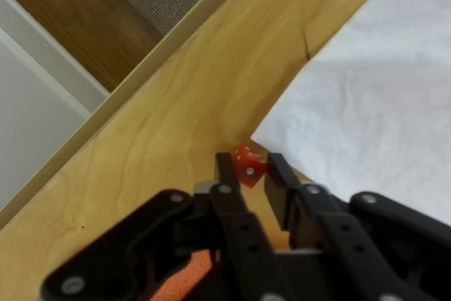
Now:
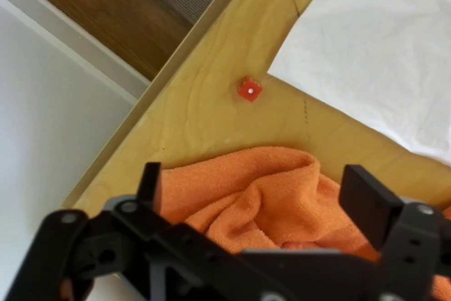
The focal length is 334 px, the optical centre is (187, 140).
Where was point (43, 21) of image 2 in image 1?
[3, 21]
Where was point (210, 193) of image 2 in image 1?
out of view
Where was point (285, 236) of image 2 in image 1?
out of view
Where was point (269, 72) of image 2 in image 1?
[253, 138]
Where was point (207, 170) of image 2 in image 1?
hidden
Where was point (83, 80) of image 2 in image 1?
[39, 94]
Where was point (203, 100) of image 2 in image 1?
[149, 165]
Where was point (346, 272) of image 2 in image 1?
on the gripper
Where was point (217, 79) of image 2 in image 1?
[173, 137]
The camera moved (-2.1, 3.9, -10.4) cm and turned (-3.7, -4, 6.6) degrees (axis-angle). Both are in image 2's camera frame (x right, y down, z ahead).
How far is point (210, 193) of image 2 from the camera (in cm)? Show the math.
Same point in image 1: out of view, so can't triangulate
Depth ~ 32.2 cm
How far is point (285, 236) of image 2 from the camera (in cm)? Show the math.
Same point in image 1: out of view, so can't triangulate
Depth ~ 28.8 cm
